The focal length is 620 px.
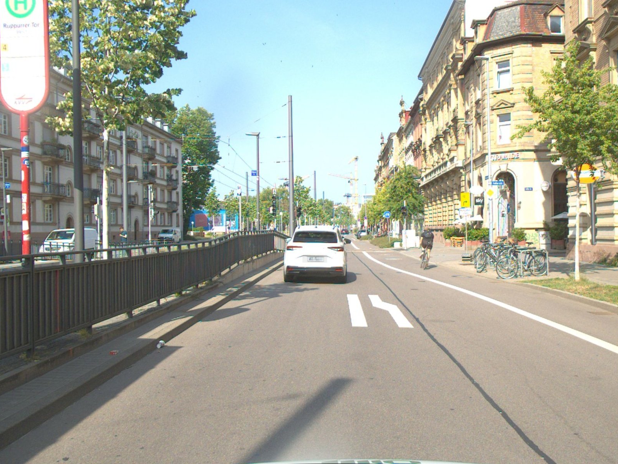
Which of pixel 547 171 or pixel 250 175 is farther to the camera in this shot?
pixel 547 171

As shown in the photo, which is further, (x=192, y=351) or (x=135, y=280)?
(x=135, y=280)

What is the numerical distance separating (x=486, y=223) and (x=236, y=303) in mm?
32039

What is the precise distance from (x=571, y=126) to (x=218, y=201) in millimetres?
54427

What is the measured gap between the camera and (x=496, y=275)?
20987 mm

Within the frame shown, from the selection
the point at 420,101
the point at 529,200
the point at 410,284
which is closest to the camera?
the point at 410,284

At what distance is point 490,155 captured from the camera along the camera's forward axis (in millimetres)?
41511

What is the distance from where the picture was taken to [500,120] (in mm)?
44565

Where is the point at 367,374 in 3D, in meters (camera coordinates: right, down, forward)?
(0.63, 1.44, 6.63)

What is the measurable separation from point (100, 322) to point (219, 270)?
7760 millimetres

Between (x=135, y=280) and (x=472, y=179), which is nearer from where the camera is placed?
(x=135, y=280)

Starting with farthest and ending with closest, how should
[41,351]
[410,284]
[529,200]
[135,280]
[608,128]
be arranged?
1. [529,200]
2. [410,284]
3. [608,128]
4. [135,280]
5. [41,351]

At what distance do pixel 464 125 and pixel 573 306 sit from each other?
38.8 metres

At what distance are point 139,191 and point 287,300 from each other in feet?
228

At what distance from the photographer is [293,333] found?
30.8 feet

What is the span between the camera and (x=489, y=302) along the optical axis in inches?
531

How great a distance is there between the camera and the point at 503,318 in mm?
11129

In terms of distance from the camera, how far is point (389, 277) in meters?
20.2

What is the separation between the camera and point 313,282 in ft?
59.3

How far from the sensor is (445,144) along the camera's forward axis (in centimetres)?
5970

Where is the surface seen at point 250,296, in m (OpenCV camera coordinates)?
(-1.30, 1.39, 14.07)

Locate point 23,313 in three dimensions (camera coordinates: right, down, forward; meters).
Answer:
(-2.65, 0.72, 5.92)

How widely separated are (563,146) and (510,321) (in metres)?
8.98
